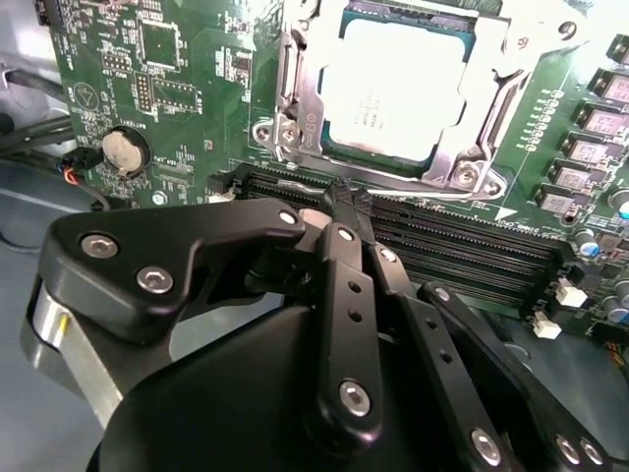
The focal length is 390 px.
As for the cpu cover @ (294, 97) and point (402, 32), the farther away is the cpu cover @ (294, 97).
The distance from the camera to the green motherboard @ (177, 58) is 15 cm.
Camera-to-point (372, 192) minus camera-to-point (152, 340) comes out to 9 cm.
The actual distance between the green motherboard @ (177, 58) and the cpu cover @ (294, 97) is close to 5 cm.
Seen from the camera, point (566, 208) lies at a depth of 14 cm.
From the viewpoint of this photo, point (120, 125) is 18 cm away.
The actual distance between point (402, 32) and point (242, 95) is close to 7 cm.
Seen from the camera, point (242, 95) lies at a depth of 16 cm.
